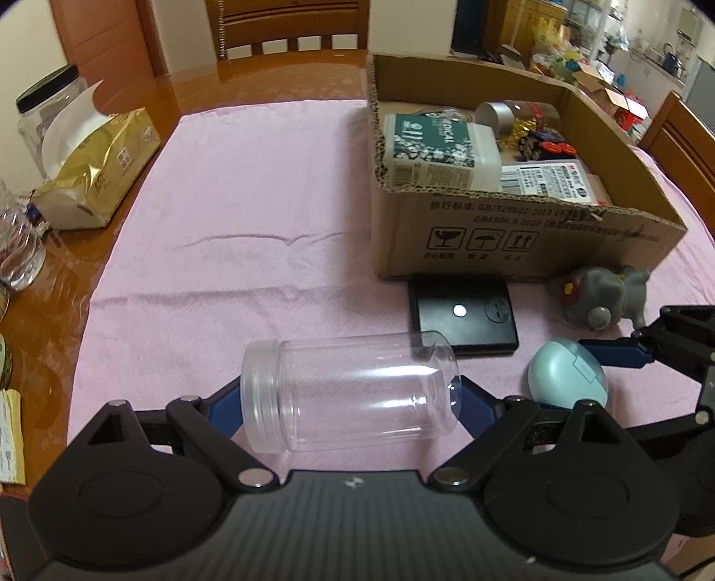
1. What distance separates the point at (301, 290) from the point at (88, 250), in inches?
Close to 8.5 inches.
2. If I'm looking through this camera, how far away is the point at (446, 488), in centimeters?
The camera is 5.6 centimeters from the point at (446, 488).
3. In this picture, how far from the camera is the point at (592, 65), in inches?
It's roughly 80.9 inches from the lens.
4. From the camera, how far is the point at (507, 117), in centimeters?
About 25.4 centimeters from the camera.
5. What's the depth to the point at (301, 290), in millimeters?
Roughly 210 millimeters.
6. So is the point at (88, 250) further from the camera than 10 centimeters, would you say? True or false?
True
